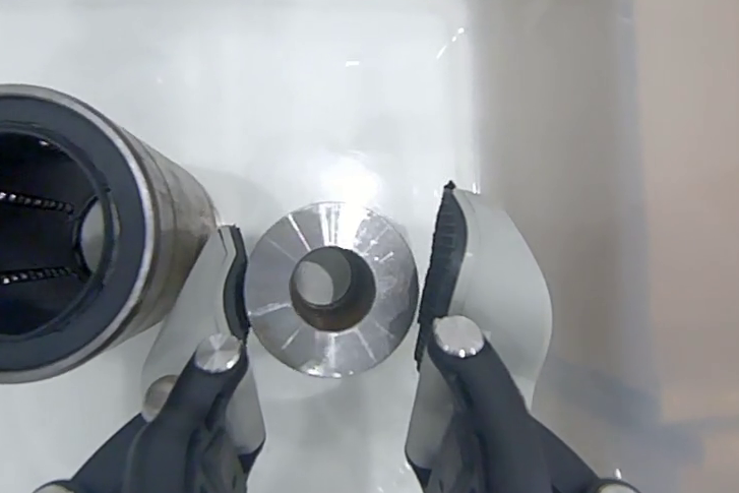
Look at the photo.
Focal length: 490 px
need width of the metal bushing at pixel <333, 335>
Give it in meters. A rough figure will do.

0.04m

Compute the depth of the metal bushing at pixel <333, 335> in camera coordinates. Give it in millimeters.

102mm

